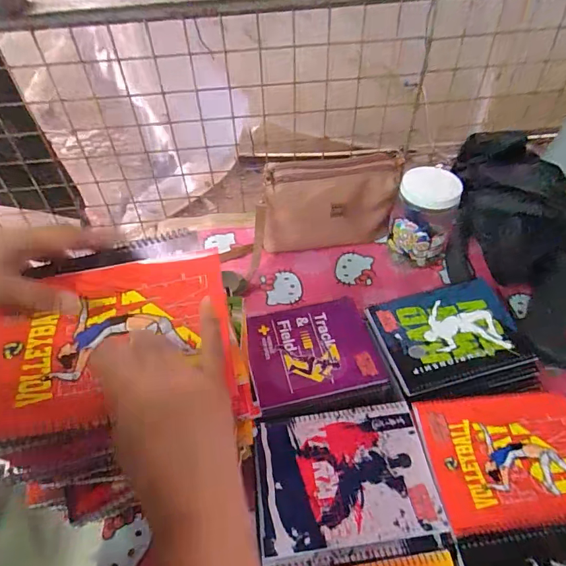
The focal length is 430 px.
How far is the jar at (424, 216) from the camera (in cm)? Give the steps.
Endpoints: (438, 166), (411, 266)
Actual span ≈ 18.5 cm
Span in the image = √((438 - 411)² + (266 - 166)²) = 104 px
Depth = focal length · actual span / span in the image = 430 · 18.5 / 104 = 76.5 cm
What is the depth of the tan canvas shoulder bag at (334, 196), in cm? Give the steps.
Endpoints: (264, 204), (398, 190)
Actual span ≈ 24.8 cm
Span in the image = √((398 - 264)² + (204 - 190)²) = 135 px
Depth = focal length · actual span / span in the image = 430 · 24.8 / 135 = 79.0 cm
